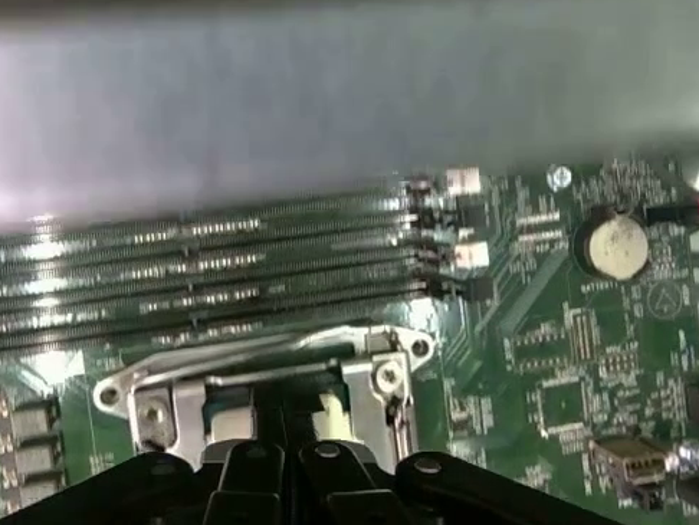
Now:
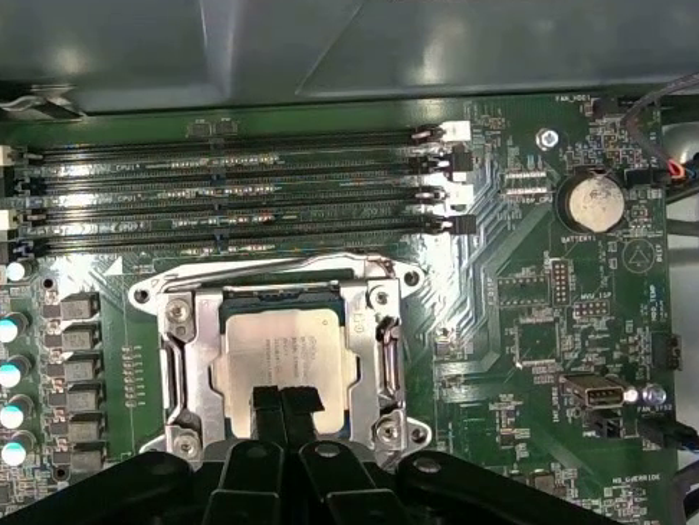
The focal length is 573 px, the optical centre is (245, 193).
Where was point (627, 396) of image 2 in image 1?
[669, 463]
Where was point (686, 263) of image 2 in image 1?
out of view
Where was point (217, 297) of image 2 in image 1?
[199, 391]
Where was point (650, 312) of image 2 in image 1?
[681, 361]
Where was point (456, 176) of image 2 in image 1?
[463, 230]
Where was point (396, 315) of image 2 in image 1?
[406, 394]
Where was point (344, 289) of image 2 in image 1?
[346, 369]
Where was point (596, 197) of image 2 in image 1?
[617, 241]
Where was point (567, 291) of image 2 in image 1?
[591, 345]
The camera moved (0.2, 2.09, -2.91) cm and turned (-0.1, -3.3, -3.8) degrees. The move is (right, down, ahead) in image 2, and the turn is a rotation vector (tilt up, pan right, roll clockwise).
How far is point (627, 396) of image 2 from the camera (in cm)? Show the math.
Same point in image 1: (669, 463)
Lens distortion: small
Without the rotation = (669, 463) rotated by (0.1, 3.3, 3.8) degrees = (702, 504)
Shift in y = 504 - 396 = 108 px
Pixels from centre = 504 - 193 = 311 px
Depth = (focal length * move down - pixels from centre * move ahead) / shift = (573 * 2.09 - 311 * (-2.91)) / 108 = (1197.57 - (-905.01)) / 108 = 2102.58 / 108 = 19.5 cm
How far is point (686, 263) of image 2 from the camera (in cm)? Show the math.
Same point in image 1: out of view, so can't triangulate
Depth ~ 22.1 cm
